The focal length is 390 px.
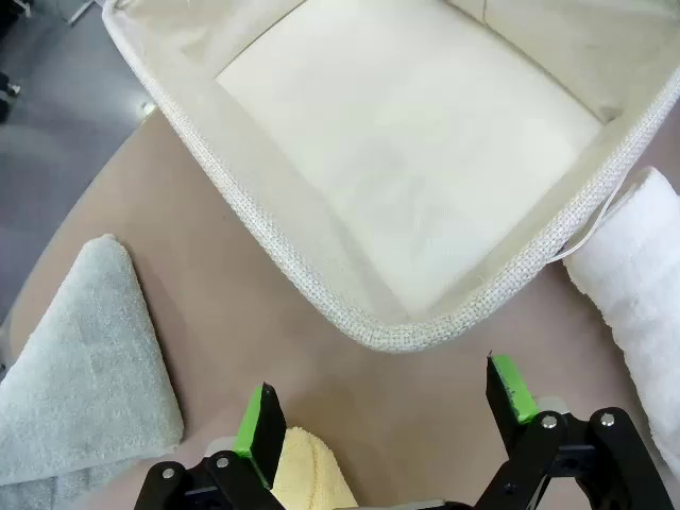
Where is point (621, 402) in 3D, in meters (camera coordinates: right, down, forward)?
(0.193, 0.097, 0.201)

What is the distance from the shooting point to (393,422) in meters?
0.236

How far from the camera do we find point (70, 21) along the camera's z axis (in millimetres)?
1763

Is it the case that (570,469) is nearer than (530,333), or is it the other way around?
(570,469)

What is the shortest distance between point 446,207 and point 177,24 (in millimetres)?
233

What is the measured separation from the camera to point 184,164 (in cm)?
29.4

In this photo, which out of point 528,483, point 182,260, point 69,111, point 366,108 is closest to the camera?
point 528,483

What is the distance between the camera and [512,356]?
0.224 metres

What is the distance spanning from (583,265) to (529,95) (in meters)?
0.136

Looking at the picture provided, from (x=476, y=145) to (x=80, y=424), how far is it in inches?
12.22

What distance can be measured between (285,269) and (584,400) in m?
0.219

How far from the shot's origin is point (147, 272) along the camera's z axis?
11.44 inches

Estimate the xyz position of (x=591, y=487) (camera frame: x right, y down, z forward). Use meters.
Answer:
(0.066, 0.060, 0.073)

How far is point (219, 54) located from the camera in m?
0.278

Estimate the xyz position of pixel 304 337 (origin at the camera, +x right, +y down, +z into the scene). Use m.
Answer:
(-0.024, 0.052, 0.256)

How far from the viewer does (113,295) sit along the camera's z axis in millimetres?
245

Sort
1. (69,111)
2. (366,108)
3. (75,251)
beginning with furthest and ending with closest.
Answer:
1. (69,111)
2. (75,251)
3. (366,108)

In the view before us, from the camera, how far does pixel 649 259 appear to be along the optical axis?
144 millimetres

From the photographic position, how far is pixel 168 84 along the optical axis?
0.158 m

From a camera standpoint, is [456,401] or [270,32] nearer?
[456,401]

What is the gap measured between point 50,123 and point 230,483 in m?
2.340

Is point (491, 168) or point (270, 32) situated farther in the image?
point (270, 32)

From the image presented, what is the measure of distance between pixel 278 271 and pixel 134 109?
5.228 feet
